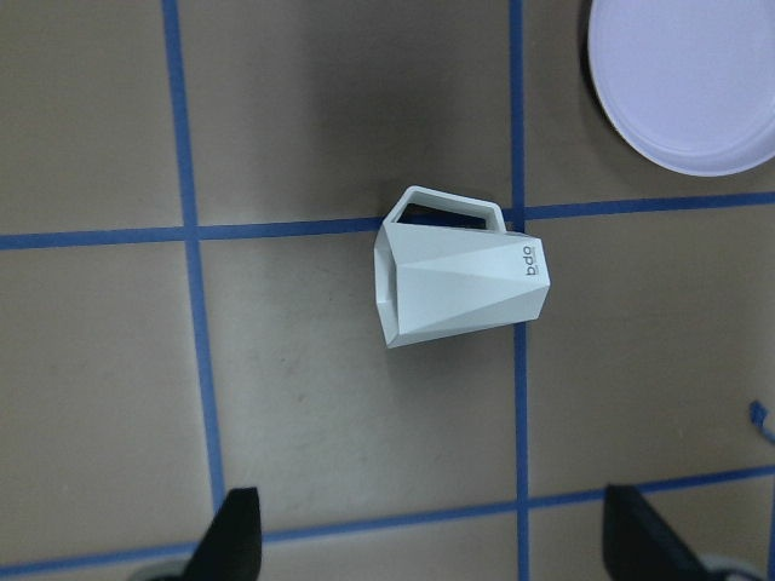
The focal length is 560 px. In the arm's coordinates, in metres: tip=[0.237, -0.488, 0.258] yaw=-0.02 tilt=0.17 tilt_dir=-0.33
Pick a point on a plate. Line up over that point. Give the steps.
Plate: at (684, 67)
Spot straight below the gripper: (352, 316)
Offset right in the picture ≈ 0.253 m
Offset up in the picture ≈ 0.181 m
Picture right, in the arm's axes = (cos(yaw), sin(yaw)) = (cos(-0.02), sin(-0.02)) = (1.000, -0.020)
Picture up, in the arm's axes = (-sin(yaw), cos(yaw)) = (0.020, 1.000)
Move = offset right × picture right + offset up × picture up = 0.253 × (1.000, -0.020) + 0.181 × (0.020, 1.000) = (0.257, 0.176) m
Goal = tip + move = (0.237, -0.488) + (0.257, 0.176) = (0.494, -0.312) m
Distance to move = √(0.257² + 0.176²) = 0.311 m
Lined up to begin with (within 0.02 m)? 0.311 ≥ 0.02, so no
